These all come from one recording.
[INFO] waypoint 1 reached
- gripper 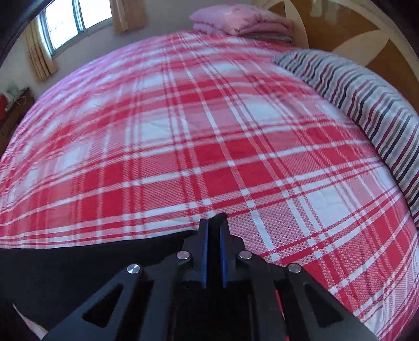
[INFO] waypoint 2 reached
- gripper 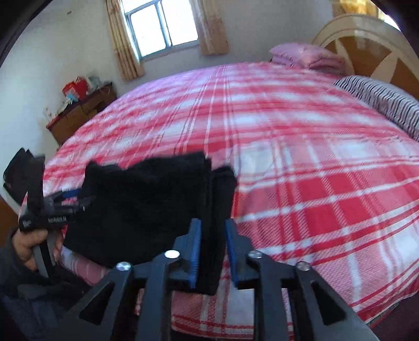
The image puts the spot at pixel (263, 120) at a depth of 31.1 centimeters.
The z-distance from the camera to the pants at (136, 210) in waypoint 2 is 17.8 centimeters.
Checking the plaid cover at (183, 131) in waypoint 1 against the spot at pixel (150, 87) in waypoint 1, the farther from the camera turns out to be the spot at pixel (150, 87) in waypoint 1.
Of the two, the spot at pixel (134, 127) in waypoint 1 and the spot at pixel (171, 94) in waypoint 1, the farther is the spot at pixel (171, 94) in waypoint 1.
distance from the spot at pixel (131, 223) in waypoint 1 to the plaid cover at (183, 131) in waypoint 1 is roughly 13.6 centimeters
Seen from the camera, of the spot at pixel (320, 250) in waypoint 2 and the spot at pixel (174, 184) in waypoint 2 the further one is the spot at pixel (174, 184) in waypoint 2.
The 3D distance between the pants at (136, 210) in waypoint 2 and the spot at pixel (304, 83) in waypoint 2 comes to 72.5 centimeters.
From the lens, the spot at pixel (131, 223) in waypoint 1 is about 15.0 centimeters away.
